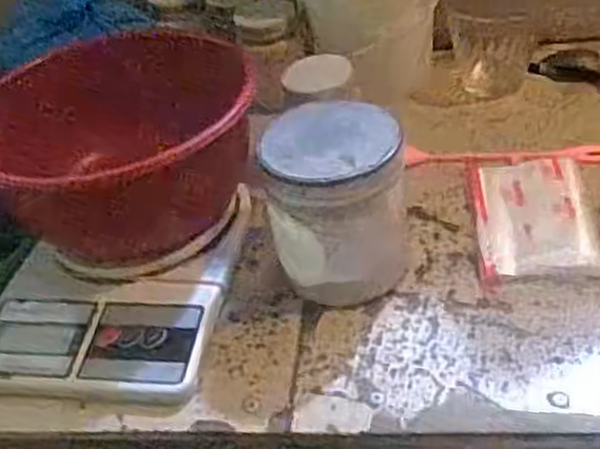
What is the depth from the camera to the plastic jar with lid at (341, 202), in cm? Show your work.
Edge pixels: (331, 99), (331, 307)
Real span parallel to the image plane ≈ 13.4 cm
Span in the image = 307 − 99 = 208 px
Focal length ≈ 750 px
Distance = focal length × real span / span in the image = 750 × 13.4 / 208 = 48.3 cm
